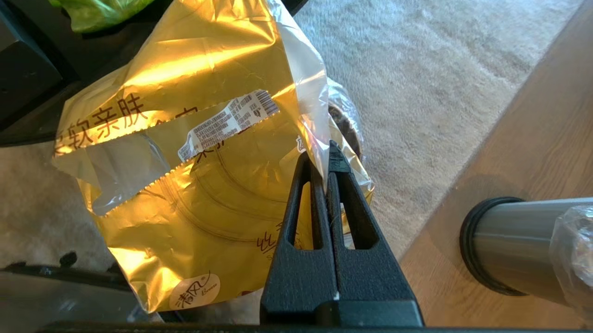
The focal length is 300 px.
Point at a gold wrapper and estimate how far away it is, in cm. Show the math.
Pixel: (194, 152)
Edge pixels: (94, 219), (325, 77)
Size in the image = √((325 - 94)² + (219 - 77)²) = 271 px
True size ≈ 11.8 cm
Distance = focal length · true size / size in the image = 300 · 11.8 / 271 = 13.1 cm
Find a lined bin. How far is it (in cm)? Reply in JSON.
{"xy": [345, 122], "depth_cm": 44.2}
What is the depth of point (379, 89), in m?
0.779
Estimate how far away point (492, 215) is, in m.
0.692
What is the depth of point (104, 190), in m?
0.130
